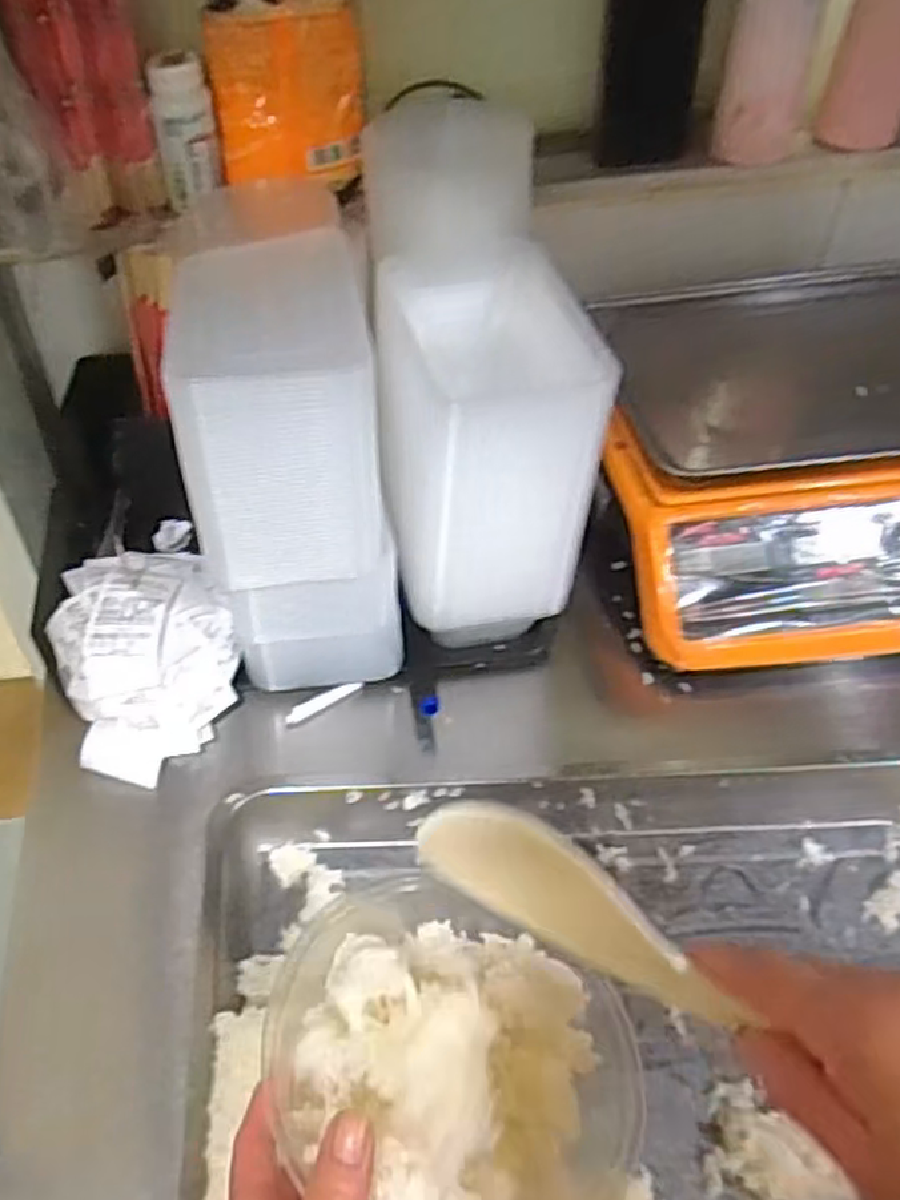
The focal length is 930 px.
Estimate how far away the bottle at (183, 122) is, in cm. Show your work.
Edge pixels: (171, 52), (198, 199)
True size ≈ 11.5 cm
Size in pixels = √((198 - 171)² + (199 - 52)²) = 149 px
Distance = focal length · true size / size in pixels = 930 · 11.5 / 149 = 71.8 cm
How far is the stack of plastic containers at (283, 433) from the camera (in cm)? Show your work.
Edge pixels: (244, 185), (302, 690)
True size ≈ 35.4 cm
Size in pixels = √((302 - 244)² + (690 - 185)²) = 508 px
Distance = focal length · true size / size in pixels = 930 · 35.4 / 508 = 64.8 cm
